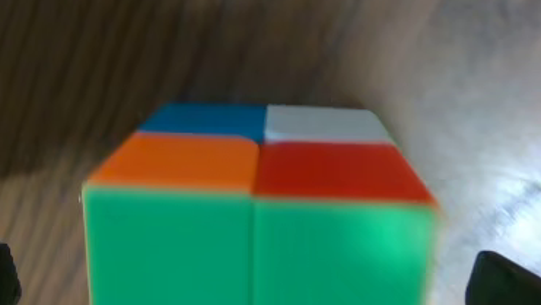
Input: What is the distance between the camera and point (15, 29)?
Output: 105 millimetres
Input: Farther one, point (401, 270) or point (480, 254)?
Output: Point (480, 254)
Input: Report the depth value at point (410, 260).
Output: 66 millimetres
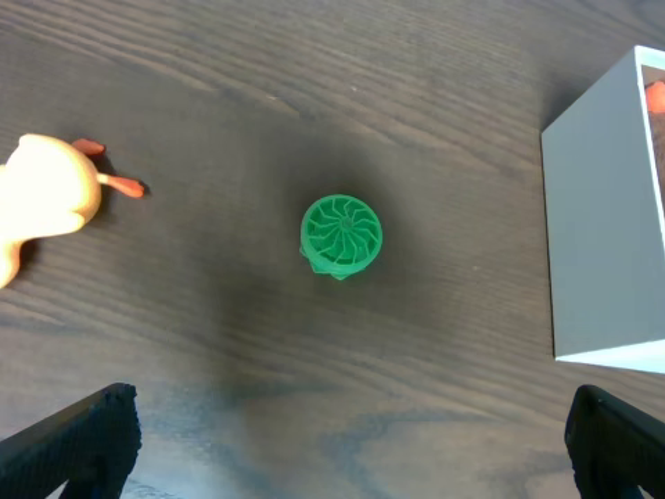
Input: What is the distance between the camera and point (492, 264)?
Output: 322 millimetres
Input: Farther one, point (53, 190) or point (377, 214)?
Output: Point (377, 214)
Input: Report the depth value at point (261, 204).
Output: 306 millimetres
